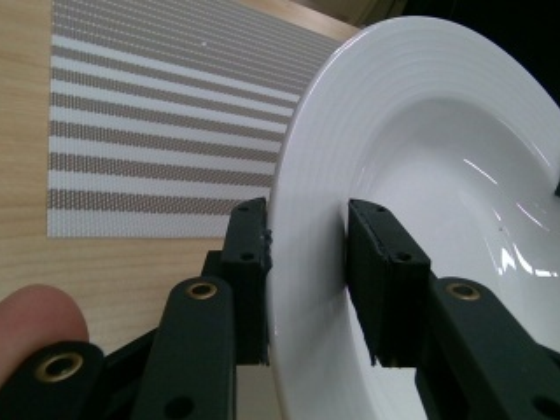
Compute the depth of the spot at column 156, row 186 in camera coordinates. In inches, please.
7.8 inches.

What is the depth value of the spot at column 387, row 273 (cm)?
I'd estimate 7.3 centimeters.

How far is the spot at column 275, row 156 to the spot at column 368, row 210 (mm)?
Best guess: 178 millimeters.

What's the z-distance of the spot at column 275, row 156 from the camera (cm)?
It's about 26.6 centimeters away.

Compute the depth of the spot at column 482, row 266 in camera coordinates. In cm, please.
Approximately 17.5 centimeters.

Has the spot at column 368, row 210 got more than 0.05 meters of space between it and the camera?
yes

